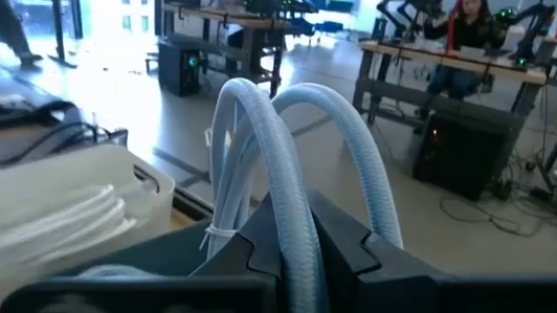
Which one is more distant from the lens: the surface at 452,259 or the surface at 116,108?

the surface at 116,108

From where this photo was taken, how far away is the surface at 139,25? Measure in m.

4.52 m

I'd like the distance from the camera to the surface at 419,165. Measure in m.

2.64 m

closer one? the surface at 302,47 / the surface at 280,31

the surface at 280,31

